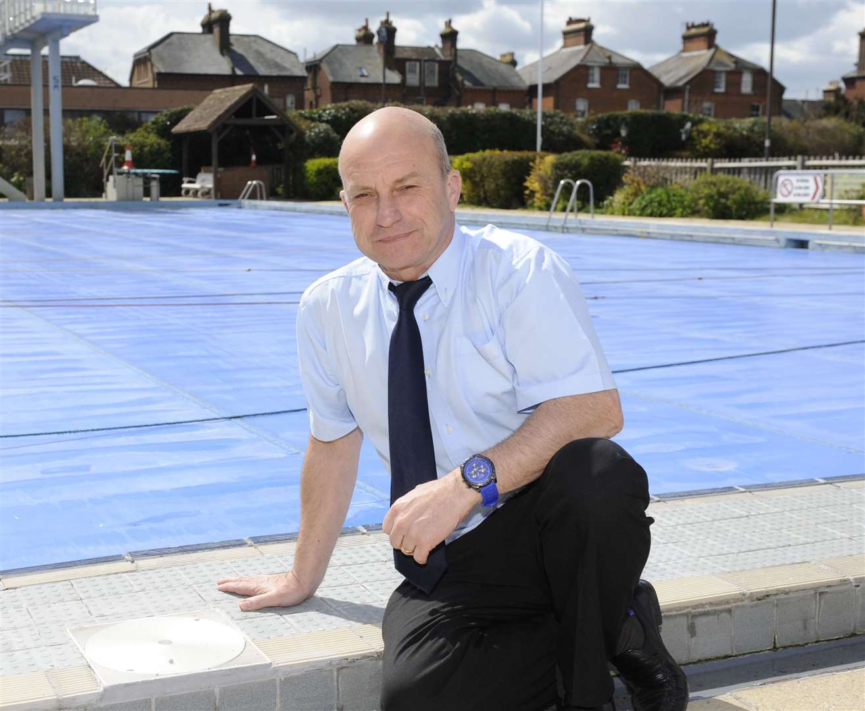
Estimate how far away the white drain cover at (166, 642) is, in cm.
267.8
